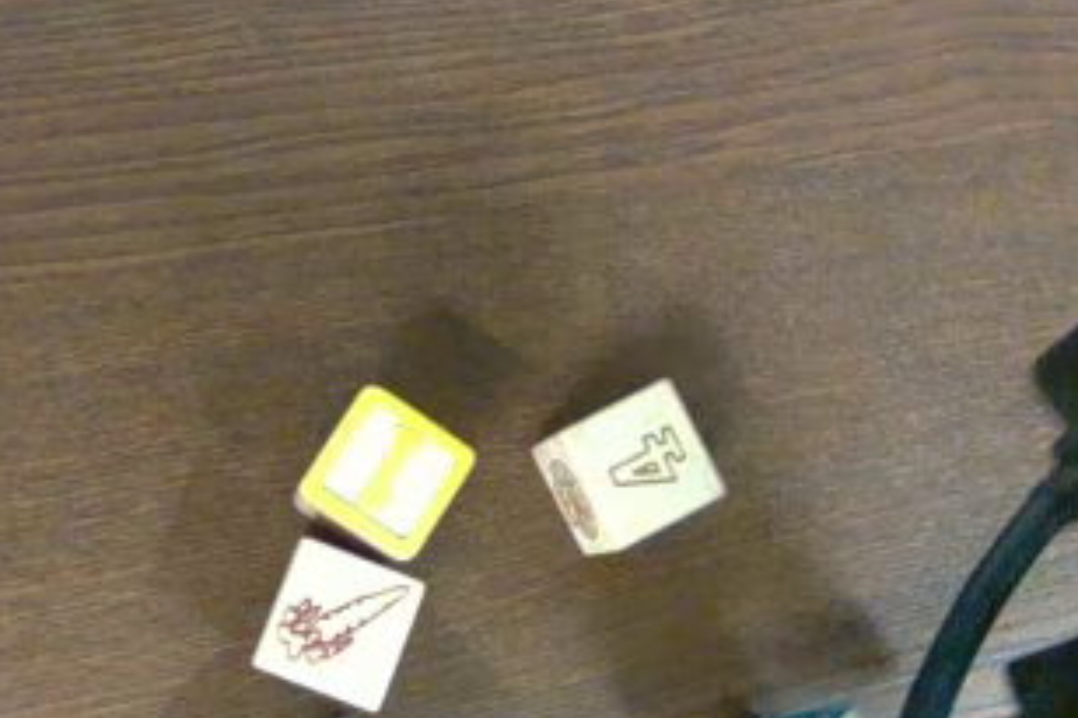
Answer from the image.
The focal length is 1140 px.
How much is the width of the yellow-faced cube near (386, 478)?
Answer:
Roughly 1.2 inches
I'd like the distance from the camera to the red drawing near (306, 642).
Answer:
Roughly 9.8 inches
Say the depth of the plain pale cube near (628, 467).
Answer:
Roughly 10.2 inches
